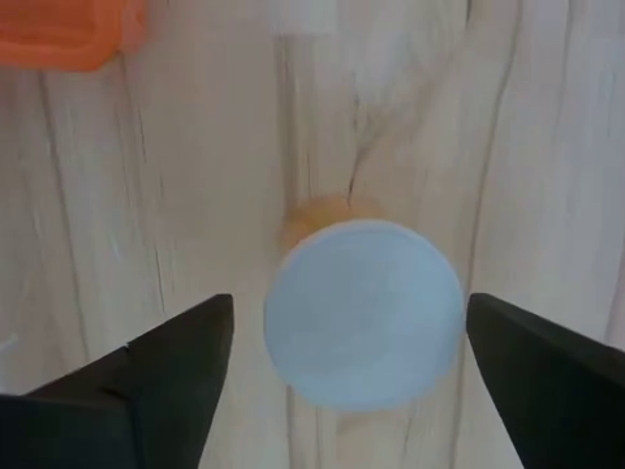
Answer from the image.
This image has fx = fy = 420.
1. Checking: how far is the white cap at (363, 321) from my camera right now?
about 92 mm
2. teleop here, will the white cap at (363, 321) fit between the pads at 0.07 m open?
yep
